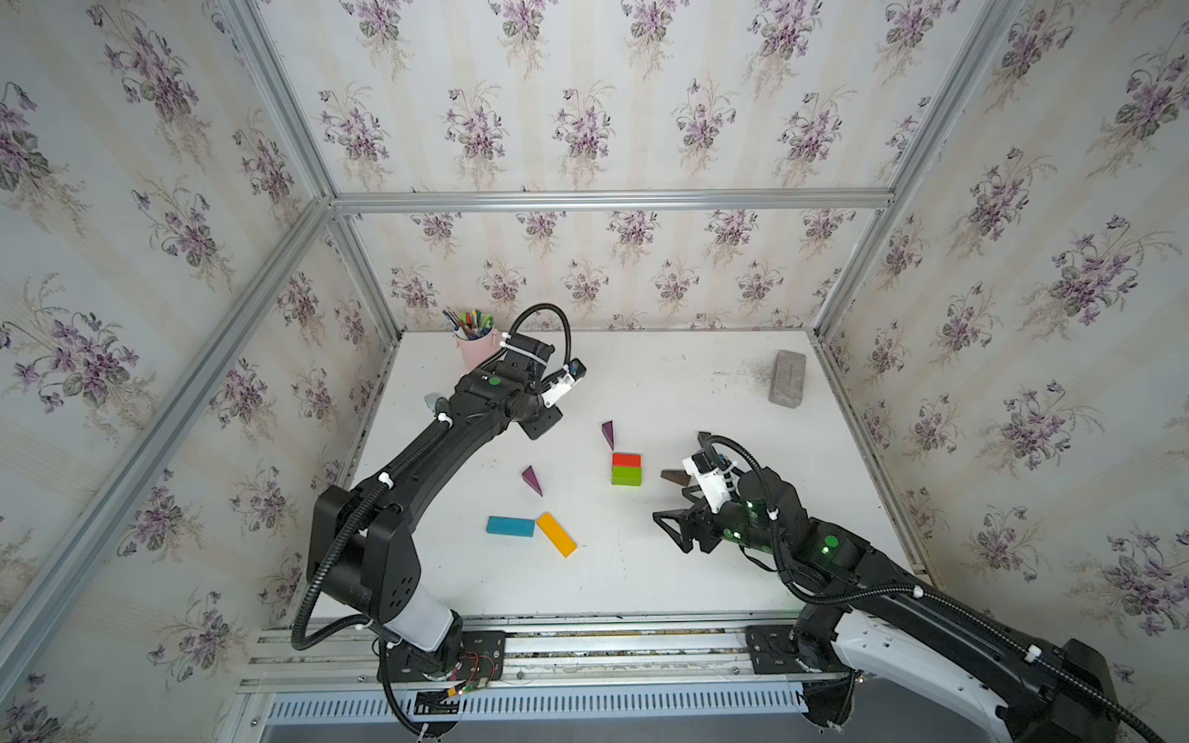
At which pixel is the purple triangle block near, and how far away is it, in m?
(529, 475), 0.931 m
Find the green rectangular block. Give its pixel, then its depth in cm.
(620, 475), 93.9 cm
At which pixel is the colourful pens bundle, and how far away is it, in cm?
(475, 324), 109.1 cm
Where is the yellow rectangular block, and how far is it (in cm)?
(557, 535), 88.0 cm
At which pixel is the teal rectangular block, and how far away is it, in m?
(524, 527), 0.885 m
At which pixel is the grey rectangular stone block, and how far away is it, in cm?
(786, 382), 108.5 cm
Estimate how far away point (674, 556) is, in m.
0.851
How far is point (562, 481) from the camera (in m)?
0.942
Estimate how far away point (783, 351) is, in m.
1.157
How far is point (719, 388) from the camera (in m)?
1.108
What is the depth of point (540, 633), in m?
0.775
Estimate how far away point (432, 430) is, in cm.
52.3
